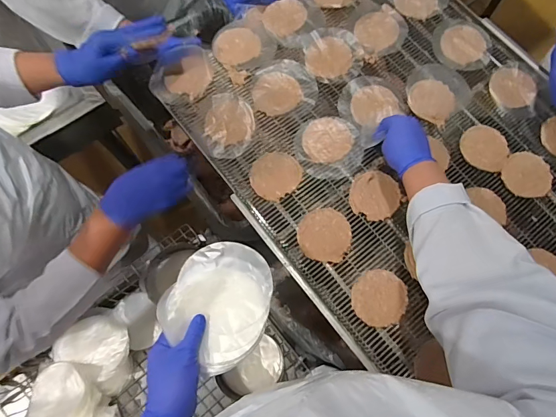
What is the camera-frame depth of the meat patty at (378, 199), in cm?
65.7
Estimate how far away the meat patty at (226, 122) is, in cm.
69.0
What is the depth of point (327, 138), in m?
0.681
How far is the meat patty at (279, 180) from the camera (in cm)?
66.1
